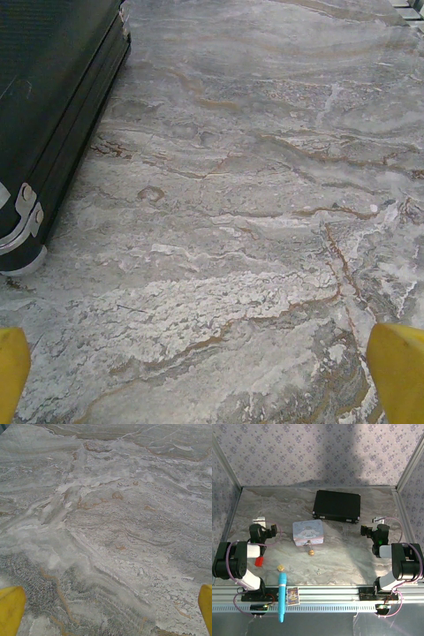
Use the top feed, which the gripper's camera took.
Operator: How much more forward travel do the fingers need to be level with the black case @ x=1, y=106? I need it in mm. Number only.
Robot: 75
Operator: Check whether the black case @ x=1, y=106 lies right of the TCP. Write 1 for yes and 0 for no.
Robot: 0
